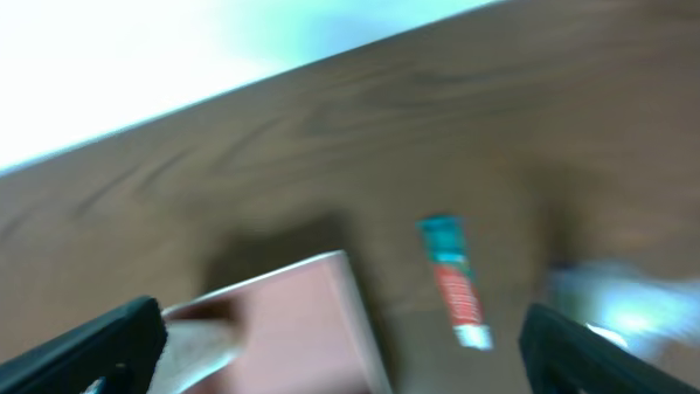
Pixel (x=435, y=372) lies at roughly 418 mm from the camera.
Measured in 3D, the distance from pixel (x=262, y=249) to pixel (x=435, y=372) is 242 mm.
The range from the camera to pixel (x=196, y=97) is 495 mm.
